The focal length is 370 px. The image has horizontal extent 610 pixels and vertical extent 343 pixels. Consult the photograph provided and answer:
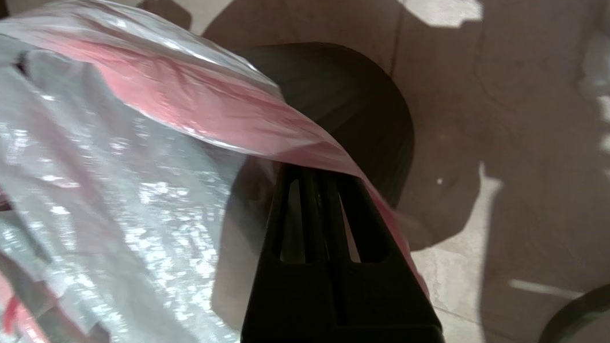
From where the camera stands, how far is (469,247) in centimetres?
37.4

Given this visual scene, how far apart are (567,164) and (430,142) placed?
0.11 meters

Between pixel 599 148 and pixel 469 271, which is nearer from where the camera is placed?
pixel 599 148

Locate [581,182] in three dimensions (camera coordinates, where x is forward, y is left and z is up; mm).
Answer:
(308, -222, -8)

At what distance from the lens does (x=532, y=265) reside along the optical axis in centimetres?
35.4

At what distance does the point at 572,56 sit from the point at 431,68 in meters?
0.10

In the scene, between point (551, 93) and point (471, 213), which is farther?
point (471, 213)

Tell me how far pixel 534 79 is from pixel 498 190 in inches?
3.96

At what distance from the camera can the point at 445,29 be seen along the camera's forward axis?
0.993ft

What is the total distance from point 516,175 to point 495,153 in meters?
0.03

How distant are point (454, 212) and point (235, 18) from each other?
0.964 ft

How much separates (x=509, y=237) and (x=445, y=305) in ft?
0.36

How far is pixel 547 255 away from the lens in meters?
0.34

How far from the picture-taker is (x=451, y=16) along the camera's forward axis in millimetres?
297

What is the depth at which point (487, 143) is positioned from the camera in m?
0.33

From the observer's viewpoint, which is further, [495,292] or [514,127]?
[495,292]

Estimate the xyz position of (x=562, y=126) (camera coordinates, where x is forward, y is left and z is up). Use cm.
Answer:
(29.8, -20.1, 3.5)

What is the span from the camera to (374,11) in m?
0.32

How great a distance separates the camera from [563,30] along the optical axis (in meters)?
0.27

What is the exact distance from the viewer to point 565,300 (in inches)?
13.88

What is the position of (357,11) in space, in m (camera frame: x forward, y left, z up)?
(0.325, -0.046, 0.141)
